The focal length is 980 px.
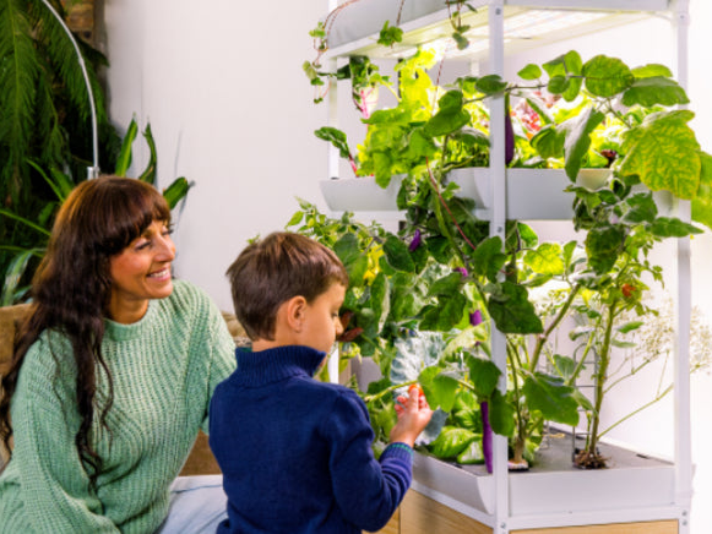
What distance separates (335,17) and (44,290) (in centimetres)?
72

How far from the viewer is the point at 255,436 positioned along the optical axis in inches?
51.1

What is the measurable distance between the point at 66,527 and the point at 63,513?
0.02 m

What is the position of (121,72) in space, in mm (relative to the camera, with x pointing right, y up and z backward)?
(-1336, 1108, -5597)

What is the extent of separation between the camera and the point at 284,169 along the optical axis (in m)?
3.10

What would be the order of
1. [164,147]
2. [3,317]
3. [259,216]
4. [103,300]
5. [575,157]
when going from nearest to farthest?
[575,157]
[103,300]
[3,317]
[259,216]
[164,147]

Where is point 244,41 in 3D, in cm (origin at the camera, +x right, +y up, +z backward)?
(-40, 81, -353)

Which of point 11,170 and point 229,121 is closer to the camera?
point 229,121

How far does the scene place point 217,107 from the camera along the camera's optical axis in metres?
3.86

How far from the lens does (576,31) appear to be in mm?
1604

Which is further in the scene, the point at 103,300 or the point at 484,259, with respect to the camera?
the point at 103,300

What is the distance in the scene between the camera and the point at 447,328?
1.31m

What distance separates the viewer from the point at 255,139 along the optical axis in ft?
11.1

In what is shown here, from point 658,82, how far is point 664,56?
0.56m

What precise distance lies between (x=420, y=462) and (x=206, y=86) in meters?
2.79

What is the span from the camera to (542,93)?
1846mm

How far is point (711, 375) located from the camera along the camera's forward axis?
1650 mm

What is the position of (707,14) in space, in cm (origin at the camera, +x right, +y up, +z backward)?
(59, 42, -166)

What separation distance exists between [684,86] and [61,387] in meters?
1.00

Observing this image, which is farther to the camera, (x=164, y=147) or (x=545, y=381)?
(x=164, y=147)

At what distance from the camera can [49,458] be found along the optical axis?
4.86ft

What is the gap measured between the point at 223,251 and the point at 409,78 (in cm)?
230

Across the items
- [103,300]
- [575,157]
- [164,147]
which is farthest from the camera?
[164,147]
